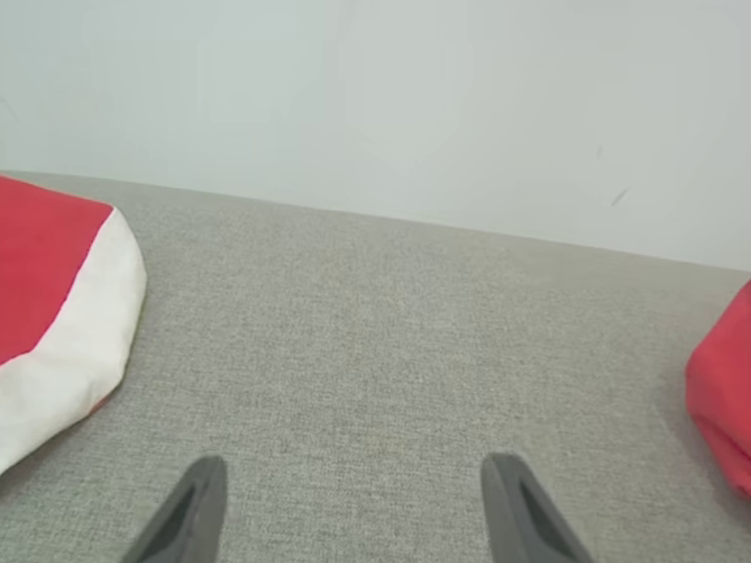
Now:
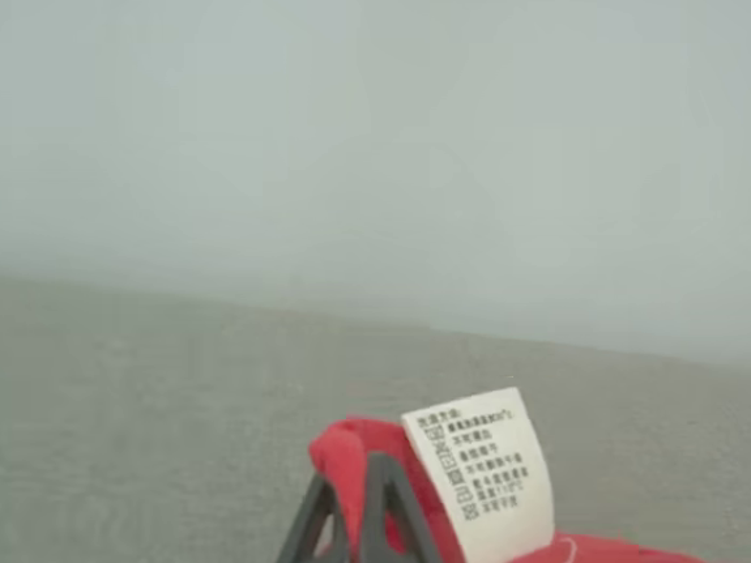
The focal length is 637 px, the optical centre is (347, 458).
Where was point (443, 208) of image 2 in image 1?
[595, 173]
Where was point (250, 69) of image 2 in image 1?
[447, 61]
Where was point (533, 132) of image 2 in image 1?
[674, 105]
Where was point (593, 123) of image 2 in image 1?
[725, 96]
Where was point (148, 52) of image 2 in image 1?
[372, 50]
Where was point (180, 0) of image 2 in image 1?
[401, 9]
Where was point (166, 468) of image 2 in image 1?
[423, 270]
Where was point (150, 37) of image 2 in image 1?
[375, 38]
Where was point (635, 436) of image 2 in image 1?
out of view
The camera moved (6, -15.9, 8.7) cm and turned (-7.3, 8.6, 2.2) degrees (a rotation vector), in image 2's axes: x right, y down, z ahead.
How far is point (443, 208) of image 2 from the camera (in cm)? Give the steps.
Match in image 1: (595, 173)
Lens distortion: small
With the camera's turn undone = (595, 173) rotated by (7.3, -8.6, -2.2) degrees = (490, 77)
Disparity in y = 77 - 208 = -131 px
Pixels from centre = 77 - 458 = -381 px
Depth = (focal length * move down - pixels from centre * move ahead) / disparity = (637 * (-15.9) - (-381) * 8.7) / (-131) = (-10128.3 - (-3314.7)) / (-131) = -6813.6 / (-131) = 52.0 cm
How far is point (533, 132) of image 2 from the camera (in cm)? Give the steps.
Match in image 1: (674, 105)
Lens distortion: too large to triangulate
Depth ~ 47.3 cm
